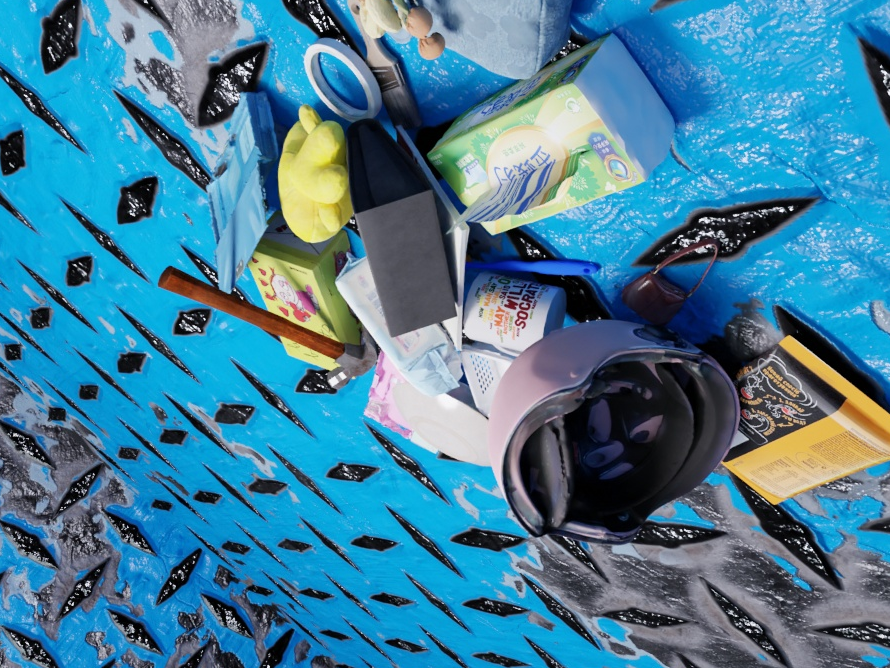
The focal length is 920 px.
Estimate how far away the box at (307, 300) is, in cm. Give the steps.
Edges: (278, 212), (307, 363)
Real span: about 20.2 cm
Span in pixels = sqrt((307 - 278)^2 + (363 - 212)^2) = 154 px
Distance = focal length * real span / span in pixels = 920 * 20.2 / 154 = 120.7 cm
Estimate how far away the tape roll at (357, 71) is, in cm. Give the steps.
Edges: (313, 43), (372, 118)
Real span: about 9.5 cm
Span in pixels = sqrt((372 - 313)^2 + (118 - 43)^2) = 95 px
Distance = focal length * real span / span in pixels = 920 * 9.5 / 95 = 92.0 cm
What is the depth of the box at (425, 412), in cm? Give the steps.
Edges: (369, 390), (486, 437)
Real span: about 17.8 cm
Span in pixels = sqrt((486 - 369)^2 + (437 - 390)^2) = 126 px
Distance = focal length * real span / span in pixels = 920 * 17.8 / 126 = 130.0 cm
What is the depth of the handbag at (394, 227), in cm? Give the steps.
Edges: (369, 119), (430, 325)
Real span: about 21.8 cm
Span in pixels = sqrt((430 - 369)^2 + (325 - 119)^2) = 215 px
Distance = focal length * real span / span in pixels = 920 * 21.8 / 215 = 93.3 cm
